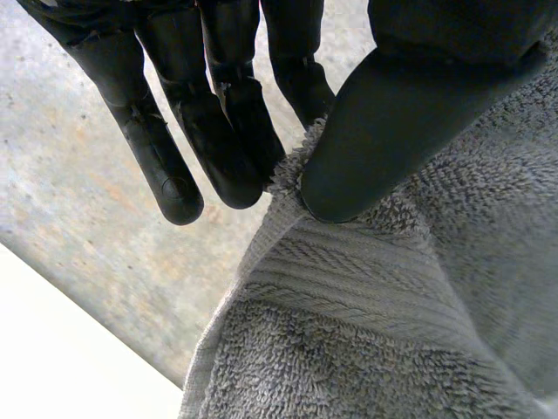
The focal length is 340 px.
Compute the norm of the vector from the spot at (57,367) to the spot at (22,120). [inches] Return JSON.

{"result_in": 19.4}

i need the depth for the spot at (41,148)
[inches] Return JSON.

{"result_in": 27.2}

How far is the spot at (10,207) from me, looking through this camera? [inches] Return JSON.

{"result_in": 26.9}

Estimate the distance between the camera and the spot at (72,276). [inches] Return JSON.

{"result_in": 27.3}

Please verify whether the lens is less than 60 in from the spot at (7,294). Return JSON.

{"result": true}

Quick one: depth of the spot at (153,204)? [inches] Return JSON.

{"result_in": 28.0}

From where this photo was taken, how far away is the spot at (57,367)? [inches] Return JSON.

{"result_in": 25.1}

